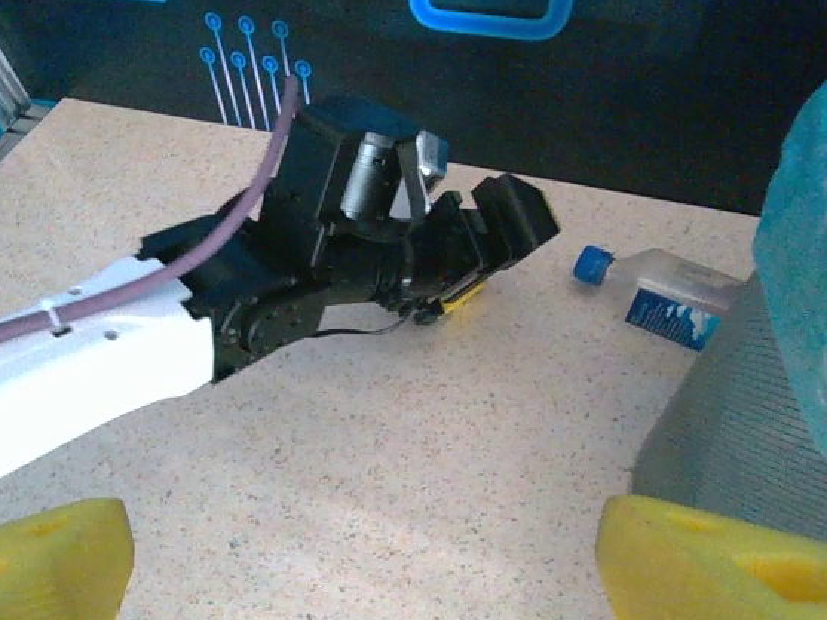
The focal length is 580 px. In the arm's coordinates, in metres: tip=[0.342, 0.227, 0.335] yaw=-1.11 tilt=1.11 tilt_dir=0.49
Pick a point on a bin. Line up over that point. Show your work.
Bin: at (738, 393)
Going straight down, the gripper lands: below the picture
Gap right in the picture: about 0.155 m
Gap up in the picture: about 0.094 m
Picture right, in the arm's axes = (cos(yaw), sin(yaw)) = (cos(-1.11), sin(-1.11)) = (0.445, -0.896)
Picture up, in the arm's axes = (-sin(yaw), cos(yaw)) = (0.896, 0.445)
Move = gap right * picture right + gap up * picture up = 0.155 * (0.445, -0.896) + 0.094 * (0.896, 0.445) = (0.153, -0.097) m
New position = tip + move = (0.342, 0.227) + (0.153, -0.097) = (0.495, 0.130) m
Length of the move = sqrt(0.153^2 + (-0.097)^2) = 0.181 m
Lined up already (within 0.02 m)? 0.181 >= 0.02, so no
